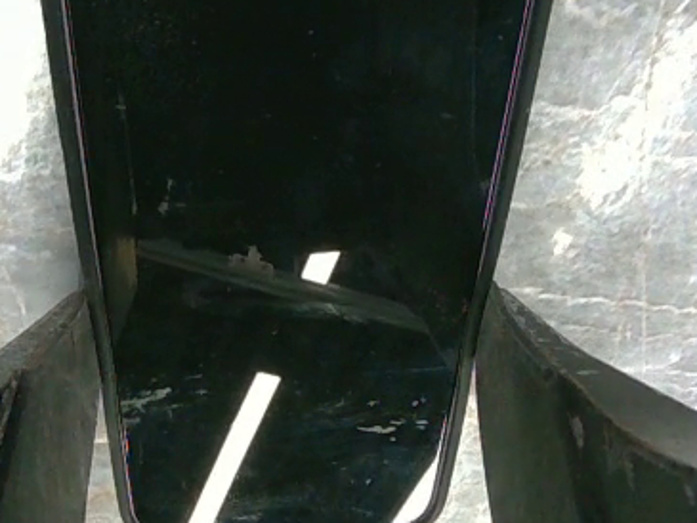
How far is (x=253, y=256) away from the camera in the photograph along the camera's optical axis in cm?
13.2

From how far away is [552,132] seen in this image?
0.140 meters

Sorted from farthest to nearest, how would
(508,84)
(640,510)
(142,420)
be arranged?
(142,420), (508,84), (640,510)

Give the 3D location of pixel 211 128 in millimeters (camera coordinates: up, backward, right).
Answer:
(21, -118, -22)

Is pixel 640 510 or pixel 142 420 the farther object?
pixel 142 420

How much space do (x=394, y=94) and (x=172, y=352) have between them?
0.210ft

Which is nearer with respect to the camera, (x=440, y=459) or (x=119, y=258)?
(x=119, y=258)

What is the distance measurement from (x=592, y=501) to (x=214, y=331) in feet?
0.244

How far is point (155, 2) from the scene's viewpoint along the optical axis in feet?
0.347

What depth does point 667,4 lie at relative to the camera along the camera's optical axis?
0.420 ft

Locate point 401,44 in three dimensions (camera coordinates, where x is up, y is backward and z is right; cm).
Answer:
(3.4, -11.6, 0.8)

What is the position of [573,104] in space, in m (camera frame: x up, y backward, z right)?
(0.029, -0.137, 0.041)

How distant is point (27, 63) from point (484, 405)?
0.334 feet

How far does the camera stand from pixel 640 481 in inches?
3.11

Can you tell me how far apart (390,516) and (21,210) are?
10.8cm

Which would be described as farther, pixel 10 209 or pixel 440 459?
pixel 440 459

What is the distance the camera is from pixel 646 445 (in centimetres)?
7.9

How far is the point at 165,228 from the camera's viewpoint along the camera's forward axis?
12.6 centimetres

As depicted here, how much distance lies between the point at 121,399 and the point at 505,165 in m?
0.085

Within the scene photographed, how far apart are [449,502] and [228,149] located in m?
0.124

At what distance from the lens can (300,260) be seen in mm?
134

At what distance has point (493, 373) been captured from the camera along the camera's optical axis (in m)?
0.135

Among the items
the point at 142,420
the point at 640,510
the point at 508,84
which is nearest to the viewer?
the point at 640,510
